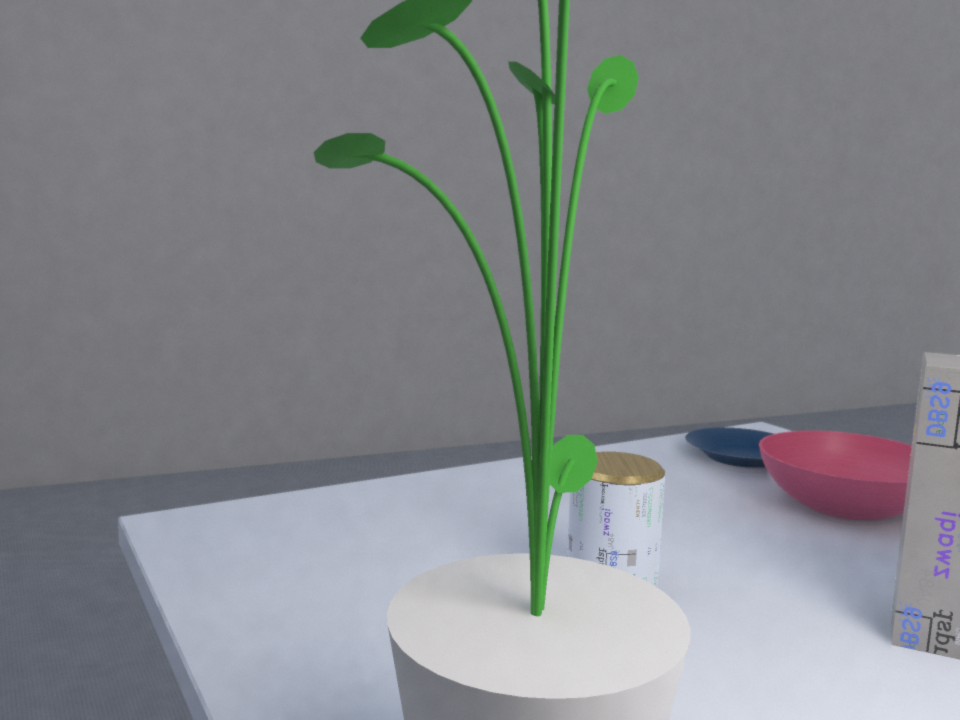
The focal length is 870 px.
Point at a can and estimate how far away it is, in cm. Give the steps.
Pixel: (619, 515)
Opposite edges: (569, 514), (661, 520)
Apparent size = √((661 - 569)² + (520 - 514)²) = 92 px
Actual size ≈ 7.1 cm
Distance = focal length × actual size / apparent size = 870 × 7.1 / 92 = 67.1 cm
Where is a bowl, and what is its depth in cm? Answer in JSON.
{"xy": [841, 462], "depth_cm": 100.2}
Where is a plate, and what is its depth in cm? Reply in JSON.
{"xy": [730, 445], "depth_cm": 114.3}
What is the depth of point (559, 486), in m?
0.430
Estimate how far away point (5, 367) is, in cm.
319.0
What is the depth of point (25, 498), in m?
3.172
